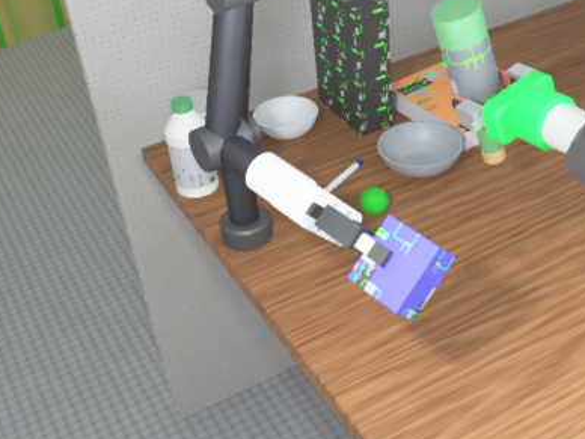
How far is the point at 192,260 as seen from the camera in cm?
190.2

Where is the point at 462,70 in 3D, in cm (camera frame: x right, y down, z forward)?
(20.6, -18.1, 104.2)

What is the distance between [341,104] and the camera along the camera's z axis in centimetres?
141.1

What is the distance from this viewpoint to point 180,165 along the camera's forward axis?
126.5 cm

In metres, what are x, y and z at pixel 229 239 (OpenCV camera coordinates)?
(-0.083, 0.026, 1.173)

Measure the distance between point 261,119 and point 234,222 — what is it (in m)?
0.296

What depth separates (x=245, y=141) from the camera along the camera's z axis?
1004 millimetres

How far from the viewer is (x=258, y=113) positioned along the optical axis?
1413 millimetres

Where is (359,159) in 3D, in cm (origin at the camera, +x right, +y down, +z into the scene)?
(10.3, -9.2, 131.8)

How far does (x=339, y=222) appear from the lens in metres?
0.881

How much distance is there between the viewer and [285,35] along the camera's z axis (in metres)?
1.721

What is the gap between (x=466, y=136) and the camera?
1.310 meters

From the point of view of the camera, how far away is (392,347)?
39.97 inches
